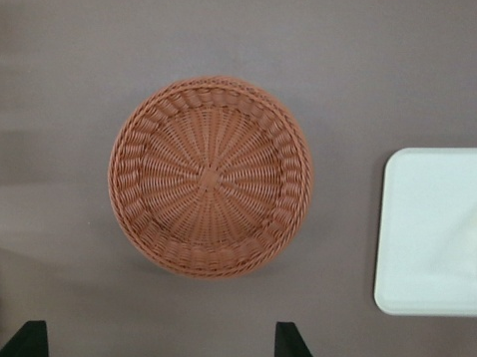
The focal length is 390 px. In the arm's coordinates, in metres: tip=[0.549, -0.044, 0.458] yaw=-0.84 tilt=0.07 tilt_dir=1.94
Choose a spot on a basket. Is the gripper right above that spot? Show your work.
Basket: at (210, 177)
Going straight down, the gripper lands at: (203, 196)
Error right in the picture ~ 0.010 m
Error up in the picture ~ 0.031 m
Picture right, in the arm's axes = (cos(yaw), sin(yaw)) = (cos(-0.84), sin(-0.84)) = (0.667, -0.745)
Picture up, in the arm's axes = (-sin(yaw), cos(yaw)) = (0.745, 0.667)
Move = error right * picture right + error up * picture up = 0.010 * (0.667, -0.745) + 0.031 * (0.745, 0.667) = (0.030, 0.013) m
Goal = tip + move = (0.549, -0.044) + (0.030, 0.013) = (0.579, -0.031) m
Length of the move = sqrt(0.030**2 + 0.013**2) = 0.033 m
Lined up (within 0.02 m)? 0.033 >= 0.02, so no
